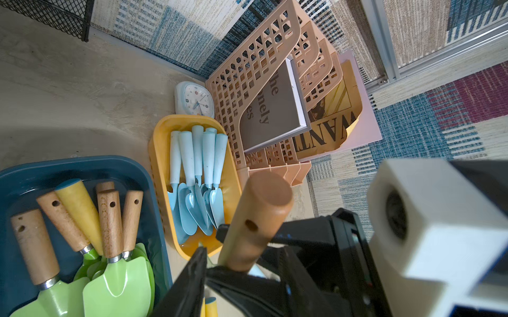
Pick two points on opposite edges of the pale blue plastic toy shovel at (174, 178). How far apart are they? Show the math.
Real span ~ 19.3 cm
Edges: (171, 133), (180, 244)
Span in the image = sqrt((180 - 171)**2 + (244 - 133)**2) = 111 px
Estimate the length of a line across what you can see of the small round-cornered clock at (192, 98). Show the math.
Real span ~ 8.7 cm
Edges: (175, 96), (212, 101)
Span in the image = sqrt((212 - 175)**2 + (101 - 96)**2) = 37 px
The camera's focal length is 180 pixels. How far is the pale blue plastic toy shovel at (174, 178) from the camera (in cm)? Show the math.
Distance = focal length * real span / span in the image = 180 * 19.3 / 111 = 31.3 cm
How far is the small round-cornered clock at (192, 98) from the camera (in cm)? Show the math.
Distance = focal length * real span / span in the image = 180 * 8.7 / 37 = 42.3 cm
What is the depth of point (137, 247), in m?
0.27
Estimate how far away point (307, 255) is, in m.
0.12
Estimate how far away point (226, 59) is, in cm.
43.6
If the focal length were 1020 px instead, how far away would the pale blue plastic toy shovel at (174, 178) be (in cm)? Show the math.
Distance = focal length * real span / span in the image = 1020 * 19.3 / 111 = 177.4 cm
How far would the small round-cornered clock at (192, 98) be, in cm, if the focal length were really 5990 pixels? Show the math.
Distance = focal length * real span / span in the image = 5990 * 8.7 / 37 = 1408.5 cm
